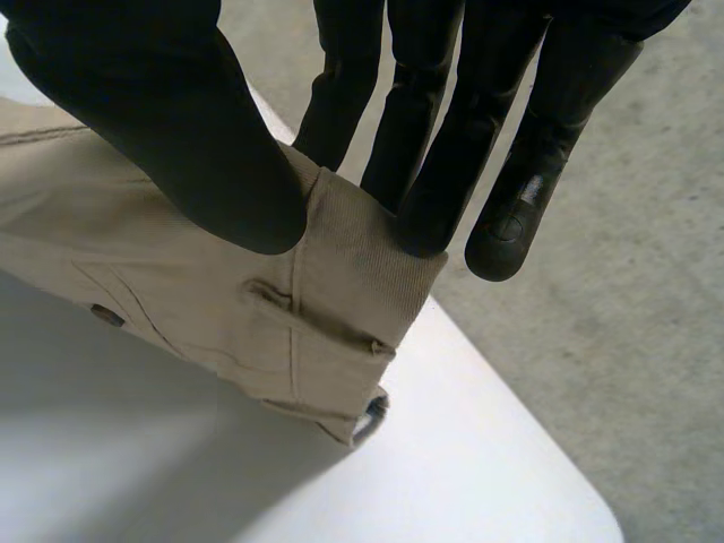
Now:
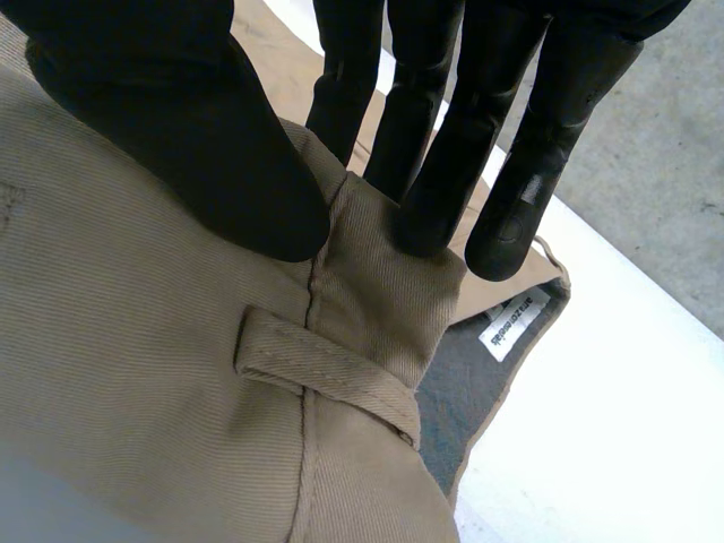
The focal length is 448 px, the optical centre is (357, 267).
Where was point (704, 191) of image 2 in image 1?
[564, 343]
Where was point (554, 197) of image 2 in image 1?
[455, 327]
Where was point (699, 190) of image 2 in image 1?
[561, 341]
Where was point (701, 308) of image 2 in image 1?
[563, 437]
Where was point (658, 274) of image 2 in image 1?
[531, 403]
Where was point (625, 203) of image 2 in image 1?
[508, 341]
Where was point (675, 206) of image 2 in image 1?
[544, 350]
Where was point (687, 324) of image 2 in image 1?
[540, 451]
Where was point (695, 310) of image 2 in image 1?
[557, 438]
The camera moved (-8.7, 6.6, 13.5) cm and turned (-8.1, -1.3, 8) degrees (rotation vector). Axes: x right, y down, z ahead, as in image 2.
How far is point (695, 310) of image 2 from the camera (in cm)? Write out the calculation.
Match in image 1: (557, 438)
Lens distortion: small
Without the rotation = (557, 438) rotated by (8.1, 1.3, -8) degrees = (578, 341)
Shift in x = 578 - 695 = -117 px
Pixels from centre = 578 - 357 = 221 px
Depth = (focal length * move right - pixels from centre * move ahead) / shift = (448 * (-8.7) - 221 * 13.5) / (-117) = (-3897.6 - 2983.5) / (-117) = -6881.1 / (-117) = 58.8 cm
